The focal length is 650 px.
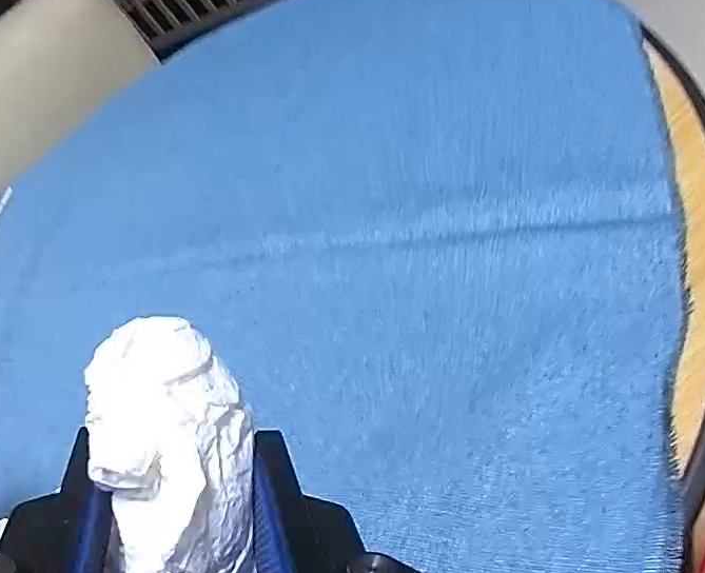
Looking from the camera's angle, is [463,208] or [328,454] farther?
[463,208]

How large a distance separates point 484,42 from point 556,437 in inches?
13.39

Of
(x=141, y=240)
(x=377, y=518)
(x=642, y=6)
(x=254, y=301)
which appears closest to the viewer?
(x=377, y=518)

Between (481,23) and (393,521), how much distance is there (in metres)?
0.411

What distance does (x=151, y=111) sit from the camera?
2.444 ft

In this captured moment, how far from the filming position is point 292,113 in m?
0.568

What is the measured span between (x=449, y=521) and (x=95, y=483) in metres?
0.203

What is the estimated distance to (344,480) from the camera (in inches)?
11.98

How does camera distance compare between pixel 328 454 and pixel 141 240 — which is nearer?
pixel 328 454

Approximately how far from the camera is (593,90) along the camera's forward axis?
397 millimetres

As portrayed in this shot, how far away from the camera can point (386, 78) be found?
0.530 meters

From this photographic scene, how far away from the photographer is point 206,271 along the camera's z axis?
46.8 cm

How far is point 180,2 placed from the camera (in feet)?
7.502

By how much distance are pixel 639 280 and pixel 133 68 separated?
1.025m

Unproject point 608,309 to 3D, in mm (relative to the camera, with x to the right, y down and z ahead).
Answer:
(125, 11, 297)

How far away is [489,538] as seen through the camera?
0.254 meters

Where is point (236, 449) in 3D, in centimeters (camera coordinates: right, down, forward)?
(-2.0, 2.9, 11.1)
